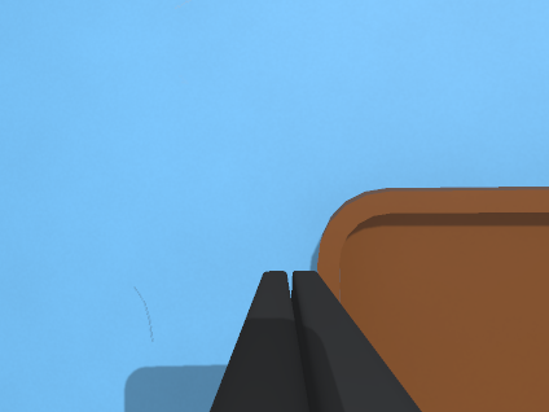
> I need to line up with the tray near 460,314. How far sideways?
A: 3.8 centimeters to the right
B: 3.8 centimeters to the left
A
> Give the straight-line distance between pixel 56,255 and the tool tip.
A: 7.0 centimeters
B: 3.3 centimeters
A
> Where's pixel 30,117 relative to the claw, left or right?
A: right
B: left
B
> What is the forward (approach-axis) distance from the jaw tips to the tray near 460,314? Use cm.
2.2 centimeters
> fingertips to pixel 30,117, forward component along the tool axis only?
A: 2.2 centimeters
B: 6.0 centimeters
C: 3.6 centimeters
D: 1.3 centimeters
B
